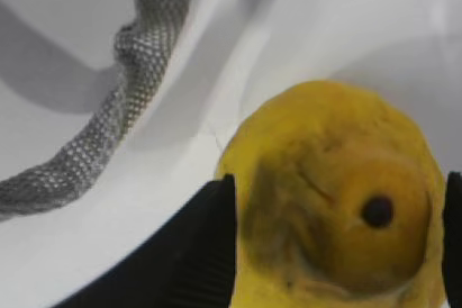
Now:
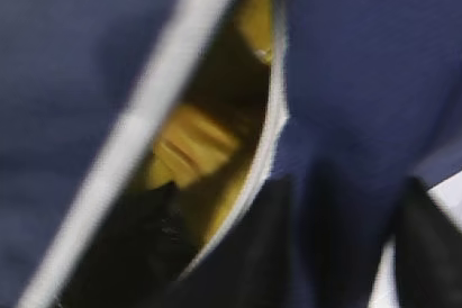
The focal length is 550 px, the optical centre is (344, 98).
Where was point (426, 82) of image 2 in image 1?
out of view
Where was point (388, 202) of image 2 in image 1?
moved
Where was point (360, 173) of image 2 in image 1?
moved
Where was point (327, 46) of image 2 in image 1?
out of view
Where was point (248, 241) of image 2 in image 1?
on the gripper
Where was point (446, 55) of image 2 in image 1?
out of view
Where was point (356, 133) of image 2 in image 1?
out of view
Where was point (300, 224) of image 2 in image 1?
moved
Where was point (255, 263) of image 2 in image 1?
on the gripper
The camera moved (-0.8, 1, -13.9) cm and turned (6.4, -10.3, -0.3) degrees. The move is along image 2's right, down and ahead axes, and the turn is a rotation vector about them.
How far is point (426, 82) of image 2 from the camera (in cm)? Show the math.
Same point in image 1: out of view, so can't triangulate
Estimated depth ≈ 10.9 cm
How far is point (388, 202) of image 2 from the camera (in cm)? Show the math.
Same point in image 1: it moved, so can't triangulate
Estimated depth ≈ 11.2 cm
